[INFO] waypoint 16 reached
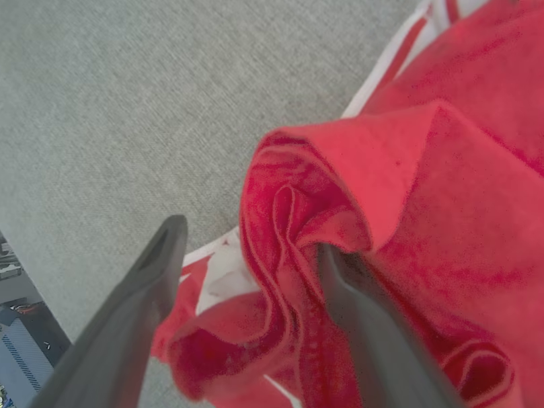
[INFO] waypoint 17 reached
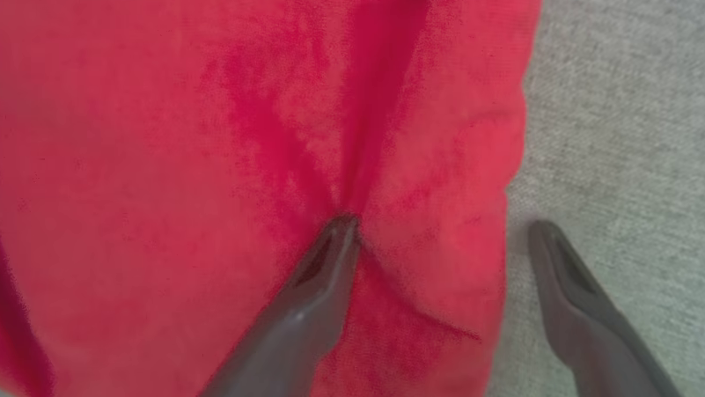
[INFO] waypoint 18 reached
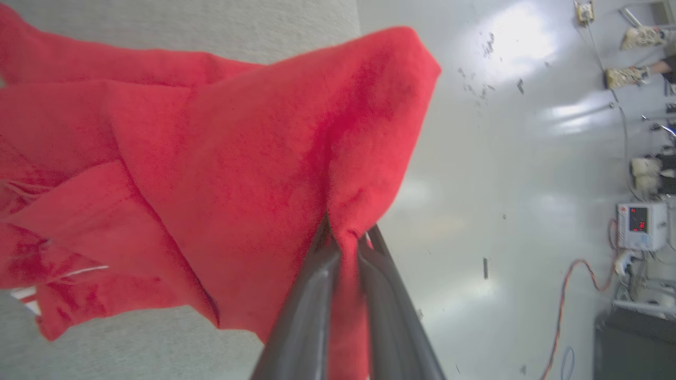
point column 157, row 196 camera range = 5 in
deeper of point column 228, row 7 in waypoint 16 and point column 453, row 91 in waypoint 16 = point column 228, row 7 in waypoint 16
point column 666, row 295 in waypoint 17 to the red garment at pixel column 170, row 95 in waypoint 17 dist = 5 in
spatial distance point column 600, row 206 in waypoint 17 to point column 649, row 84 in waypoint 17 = 1 in
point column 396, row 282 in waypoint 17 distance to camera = 4 in
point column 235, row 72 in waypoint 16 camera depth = 5 in
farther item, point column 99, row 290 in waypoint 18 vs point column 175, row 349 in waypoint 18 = point column 175, row 349 in waypoint 18
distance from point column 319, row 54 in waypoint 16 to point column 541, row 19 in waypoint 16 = 3 in
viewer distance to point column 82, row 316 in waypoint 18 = 5 in
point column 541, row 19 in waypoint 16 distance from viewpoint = 4 in
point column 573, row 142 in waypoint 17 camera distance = 3 in
